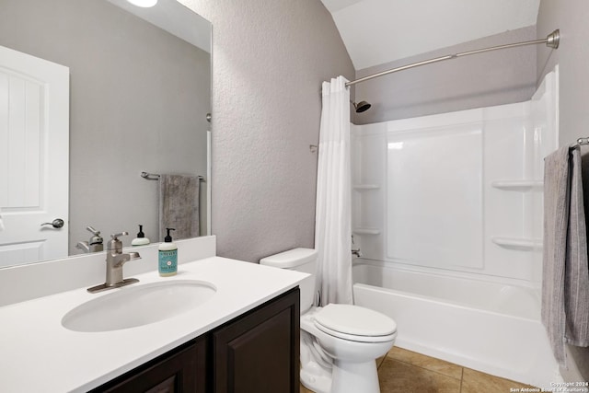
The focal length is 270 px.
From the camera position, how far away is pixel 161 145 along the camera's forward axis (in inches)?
48.4

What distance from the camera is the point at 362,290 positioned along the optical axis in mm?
2119

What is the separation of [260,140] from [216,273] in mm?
892

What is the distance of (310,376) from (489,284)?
1637mm

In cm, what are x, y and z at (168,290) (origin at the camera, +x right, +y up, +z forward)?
(-47, -35, 102)

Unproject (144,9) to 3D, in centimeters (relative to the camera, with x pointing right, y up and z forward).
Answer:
(-63, 79, 116)

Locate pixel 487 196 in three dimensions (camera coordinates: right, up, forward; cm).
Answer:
(160, 0, 229)

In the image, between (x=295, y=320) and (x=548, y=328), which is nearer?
(x=295, y=320)

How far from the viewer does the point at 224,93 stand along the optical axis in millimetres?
1474

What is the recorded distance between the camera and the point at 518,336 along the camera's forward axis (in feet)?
5.31

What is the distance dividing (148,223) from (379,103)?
2548mm

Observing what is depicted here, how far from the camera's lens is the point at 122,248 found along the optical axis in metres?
1.06

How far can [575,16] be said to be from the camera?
130 cm

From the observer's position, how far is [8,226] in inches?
32.9

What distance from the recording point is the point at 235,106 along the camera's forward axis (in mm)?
1540

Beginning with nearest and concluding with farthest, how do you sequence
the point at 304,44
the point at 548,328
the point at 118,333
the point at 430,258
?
1. the point at 118,333
2. the point at 548,328
3. the point at 304,44
4. the point at 430,258

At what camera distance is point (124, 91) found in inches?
43.0

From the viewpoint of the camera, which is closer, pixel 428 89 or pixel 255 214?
pixel 255 214

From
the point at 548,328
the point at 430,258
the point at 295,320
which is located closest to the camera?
the point at 295,320

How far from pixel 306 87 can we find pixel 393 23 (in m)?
1.13

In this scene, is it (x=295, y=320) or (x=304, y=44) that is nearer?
(x=295, y=320)

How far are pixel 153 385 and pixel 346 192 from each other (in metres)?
1.71

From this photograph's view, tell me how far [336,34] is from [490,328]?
2.64 metres
